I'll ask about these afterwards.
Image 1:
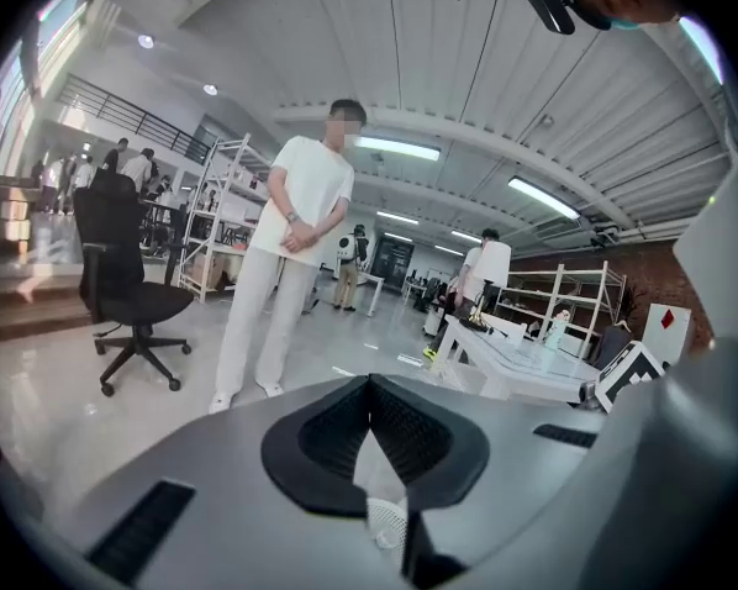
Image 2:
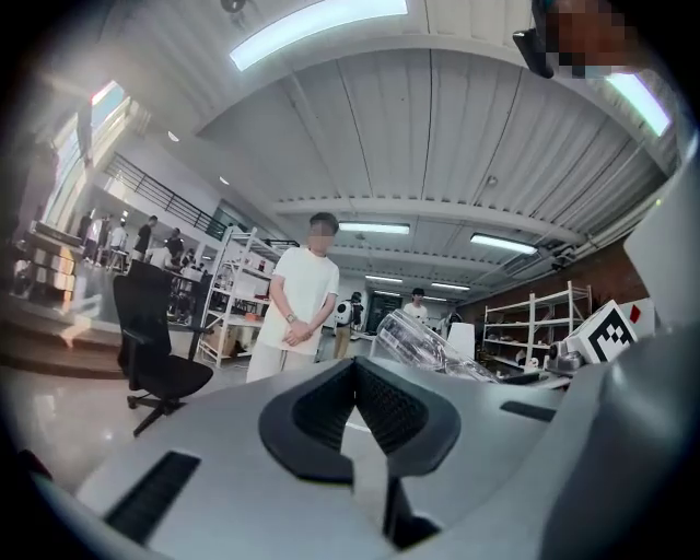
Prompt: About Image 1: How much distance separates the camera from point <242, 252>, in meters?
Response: 2.14 m.

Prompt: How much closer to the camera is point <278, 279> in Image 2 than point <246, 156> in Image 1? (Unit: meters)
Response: 0.78 m.

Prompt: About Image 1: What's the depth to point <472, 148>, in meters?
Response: 1.94 m.

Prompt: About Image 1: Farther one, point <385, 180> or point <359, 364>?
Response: Point <385, 180>.

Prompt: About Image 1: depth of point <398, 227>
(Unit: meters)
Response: 5.20 m.

